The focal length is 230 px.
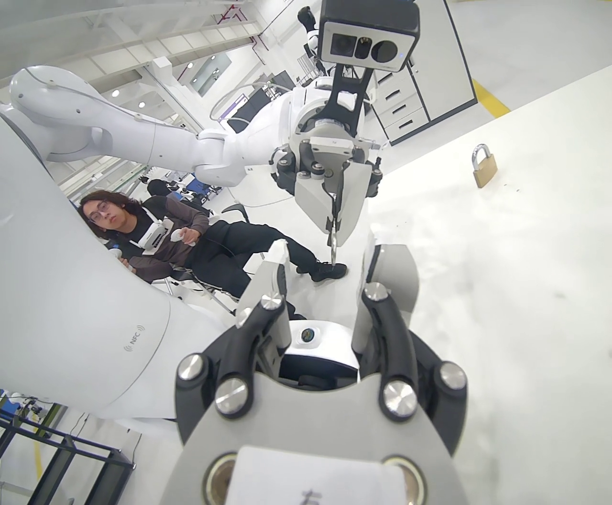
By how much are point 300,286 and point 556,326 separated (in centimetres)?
151.1

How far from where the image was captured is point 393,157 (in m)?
2.132

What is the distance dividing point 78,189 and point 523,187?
525.1 cm

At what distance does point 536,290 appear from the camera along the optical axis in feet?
0.761

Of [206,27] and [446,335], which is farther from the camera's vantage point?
[206,27]

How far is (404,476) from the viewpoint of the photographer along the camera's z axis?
0.042m

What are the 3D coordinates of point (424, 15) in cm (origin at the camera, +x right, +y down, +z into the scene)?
(80.6, -160.6, 151.1)

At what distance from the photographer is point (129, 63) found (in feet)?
11.188

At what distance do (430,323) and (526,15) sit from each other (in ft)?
13.618

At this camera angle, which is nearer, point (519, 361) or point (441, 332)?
point (519, 361)

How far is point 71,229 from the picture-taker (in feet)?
0.910

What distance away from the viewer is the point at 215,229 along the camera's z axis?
1.192 meters

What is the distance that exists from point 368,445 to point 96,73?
5137mm

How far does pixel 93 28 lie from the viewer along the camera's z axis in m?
2.885

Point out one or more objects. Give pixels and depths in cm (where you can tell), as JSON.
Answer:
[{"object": "padlock", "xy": [484, 168], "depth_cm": 35.4}, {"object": "key", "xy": [332, 241]}]

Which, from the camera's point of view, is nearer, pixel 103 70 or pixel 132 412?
pixel 132 412

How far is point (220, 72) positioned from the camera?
4698mm

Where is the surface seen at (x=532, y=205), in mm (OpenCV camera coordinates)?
(298, -47, 294)
